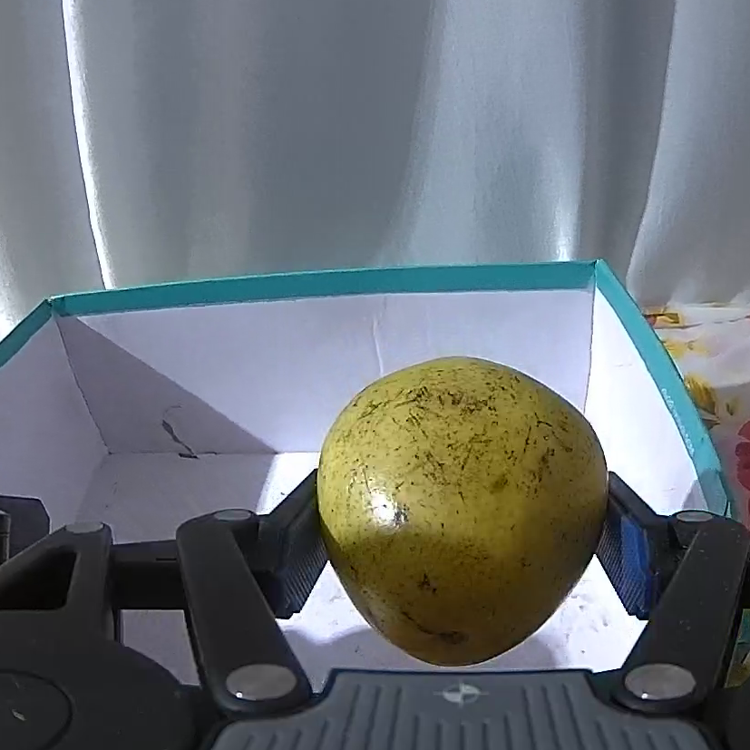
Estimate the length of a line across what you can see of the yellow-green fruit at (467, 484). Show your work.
Actual size ≈ 5.2 cm
Edges: (366, 620), (543, 385)
Apparent size = √((543 - 366)² + (620 - 385)²) = 294 px
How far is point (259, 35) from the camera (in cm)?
33.2
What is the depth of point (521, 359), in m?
0.321
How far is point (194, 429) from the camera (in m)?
0.345
